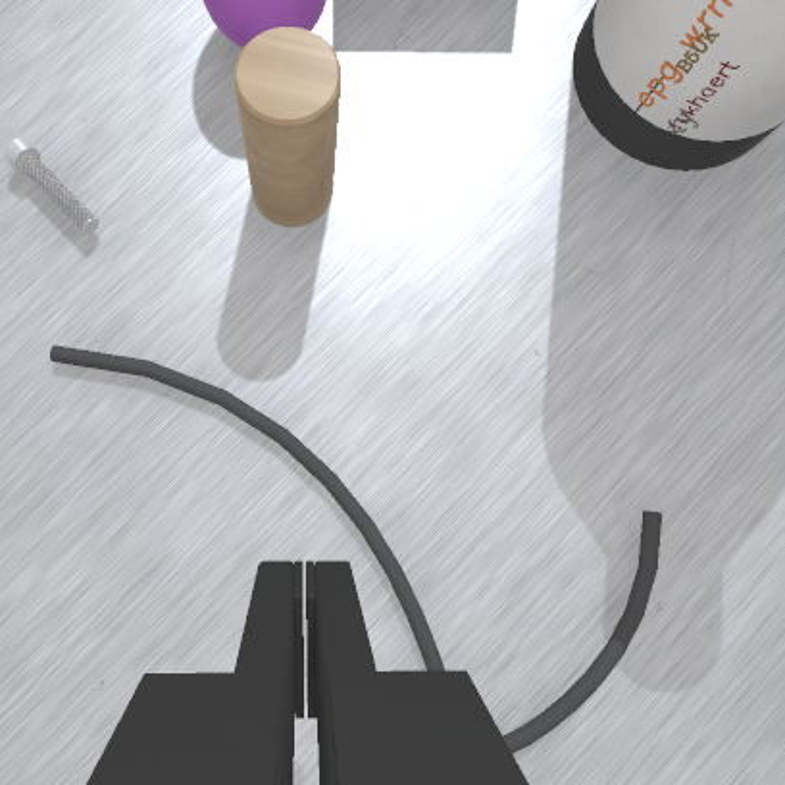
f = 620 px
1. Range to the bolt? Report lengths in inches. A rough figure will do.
7 inches
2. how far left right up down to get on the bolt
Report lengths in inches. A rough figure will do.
3 inches left; 4 inches up
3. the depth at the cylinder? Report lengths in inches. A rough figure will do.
6 inches
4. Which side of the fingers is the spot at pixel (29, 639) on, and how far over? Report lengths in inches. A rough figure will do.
3 inches left
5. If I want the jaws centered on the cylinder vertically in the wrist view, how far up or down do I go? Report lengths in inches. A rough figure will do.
4 inches up
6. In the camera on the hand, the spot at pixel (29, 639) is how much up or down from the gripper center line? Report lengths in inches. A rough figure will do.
1 inch down
